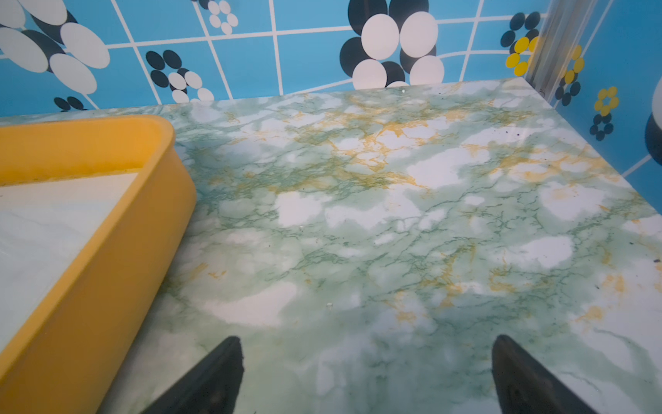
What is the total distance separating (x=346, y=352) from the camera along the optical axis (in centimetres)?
15.6

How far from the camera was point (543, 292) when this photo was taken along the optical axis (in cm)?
15.9

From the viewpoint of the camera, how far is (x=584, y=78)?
316 millimetres

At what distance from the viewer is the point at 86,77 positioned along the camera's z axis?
0.424 m

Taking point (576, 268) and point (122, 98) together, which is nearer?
point (576, 268)

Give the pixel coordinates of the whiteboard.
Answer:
[36,234]

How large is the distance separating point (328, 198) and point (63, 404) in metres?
0.183

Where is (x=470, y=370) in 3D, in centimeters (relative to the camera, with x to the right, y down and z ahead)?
(8.0, 8.6, 14.0)

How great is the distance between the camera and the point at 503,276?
17.0cm

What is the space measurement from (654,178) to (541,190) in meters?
0.154

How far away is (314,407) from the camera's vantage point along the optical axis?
14.2 centimetres

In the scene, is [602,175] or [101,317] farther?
[602,175]

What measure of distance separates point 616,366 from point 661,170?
23.7 centimetres

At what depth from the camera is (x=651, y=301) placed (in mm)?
145

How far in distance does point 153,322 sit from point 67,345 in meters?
0.060

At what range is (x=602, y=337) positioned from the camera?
13.8 centimetres

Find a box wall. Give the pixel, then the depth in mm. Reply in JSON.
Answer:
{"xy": [95, 265], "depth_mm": 140}

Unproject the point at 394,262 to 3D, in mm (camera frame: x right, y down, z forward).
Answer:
(49, 38, 188)

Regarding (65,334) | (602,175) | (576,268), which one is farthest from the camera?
(602,175)
